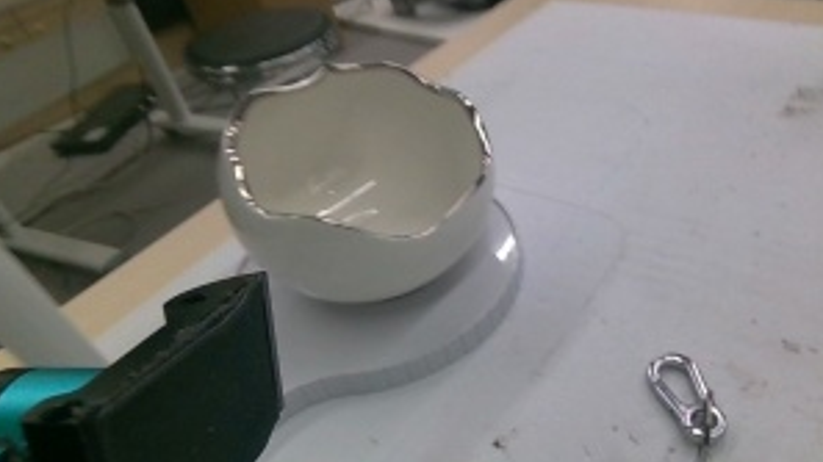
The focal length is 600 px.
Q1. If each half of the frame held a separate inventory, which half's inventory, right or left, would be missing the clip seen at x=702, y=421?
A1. left

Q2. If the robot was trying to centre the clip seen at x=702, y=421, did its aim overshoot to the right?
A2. no

